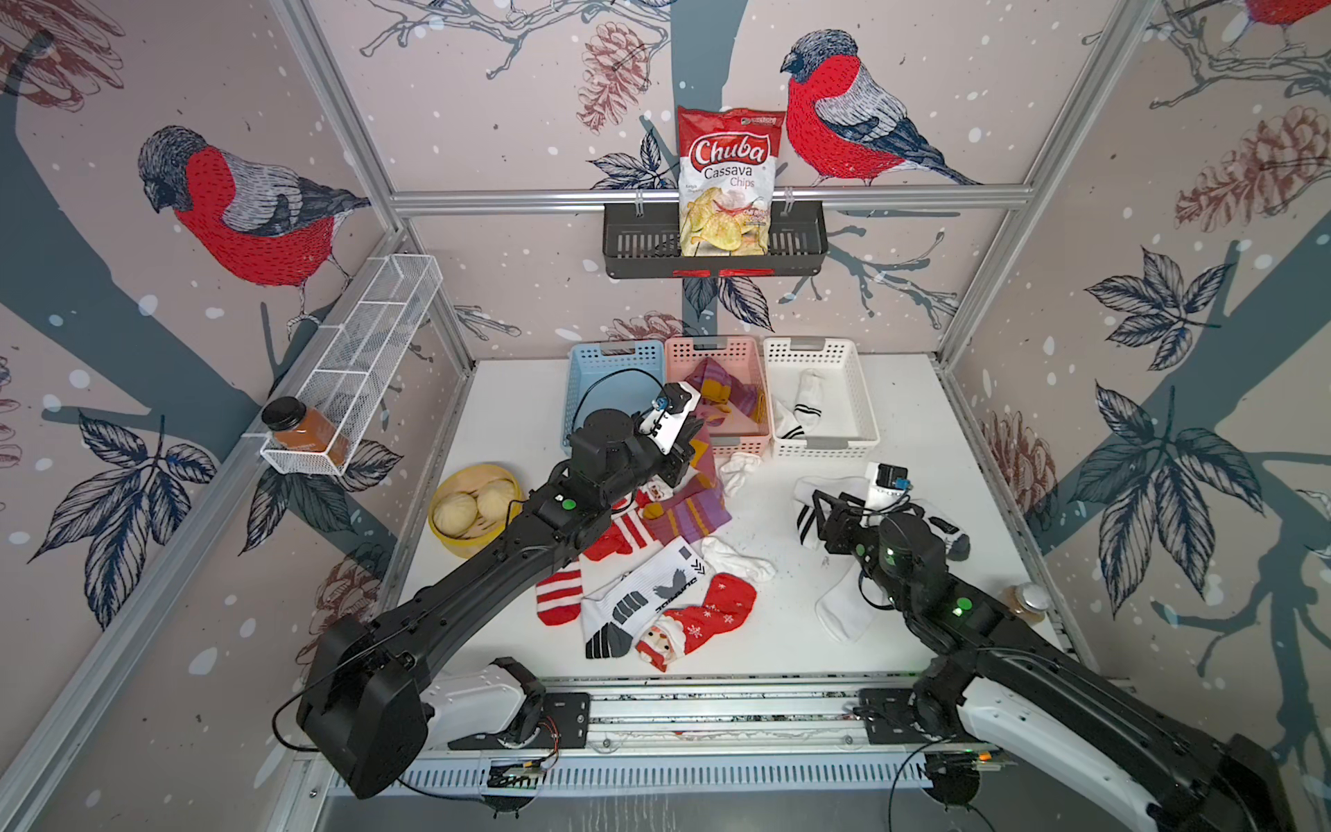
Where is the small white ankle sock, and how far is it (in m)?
(718, 557), 0.889 m
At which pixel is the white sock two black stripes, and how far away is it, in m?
(809, 407), 1.103 m
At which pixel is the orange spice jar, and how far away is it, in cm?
(294, 427), 60.5 cm
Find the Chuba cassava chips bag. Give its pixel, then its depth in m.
(729, 157), 0.863 m
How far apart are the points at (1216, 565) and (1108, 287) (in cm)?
41.8
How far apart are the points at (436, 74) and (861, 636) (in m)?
1.136
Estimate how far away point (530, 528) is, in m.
0.539
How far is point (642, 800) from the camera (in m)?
0.686
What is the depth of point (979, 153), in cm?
90.9
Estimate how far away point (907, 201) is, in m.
0.955
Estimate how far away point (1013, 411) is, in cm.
103.2
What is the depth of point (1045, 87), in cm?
83.6
